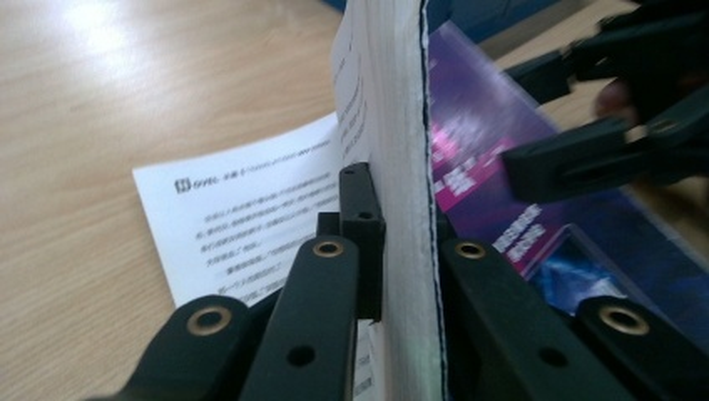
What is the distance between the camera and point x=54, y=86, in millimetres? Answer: Approximately 210 mm
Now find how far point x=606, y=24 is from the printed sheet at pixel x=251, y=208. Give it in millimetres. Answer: Approximately 200 mm
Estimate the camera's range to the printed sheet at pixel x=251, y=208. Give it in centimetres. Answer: Approximately 17.1 cm
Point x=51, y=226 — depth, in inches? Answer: Approximately 6.1 in
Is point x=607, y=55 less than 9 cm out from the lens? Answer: No
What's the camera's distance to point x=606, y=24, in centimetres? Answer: Approximately 18.3 cm
